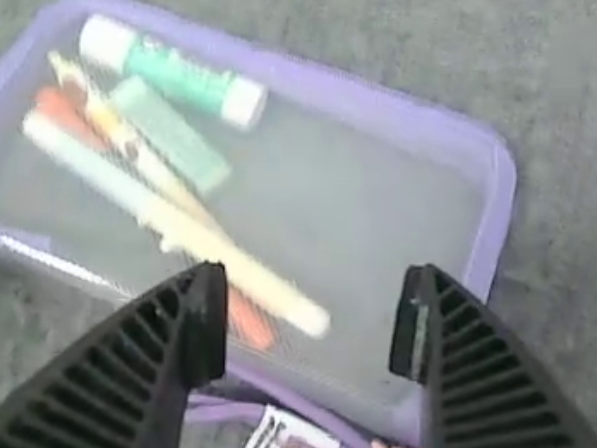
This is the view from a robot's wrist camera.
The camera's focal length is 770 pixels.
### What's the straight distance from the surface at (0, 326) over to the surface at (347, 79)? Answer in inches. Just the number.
6.7

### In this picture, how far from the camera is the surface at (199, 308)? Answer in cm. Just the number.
12.0

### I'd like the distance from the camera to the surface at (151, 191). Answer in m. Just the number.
0.317

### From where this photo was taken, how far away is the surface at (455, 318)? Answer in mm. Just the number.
114

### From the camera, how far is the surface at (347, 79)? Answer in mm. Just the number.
332

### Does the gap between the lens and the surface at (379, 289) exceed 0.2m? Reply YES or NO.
YES

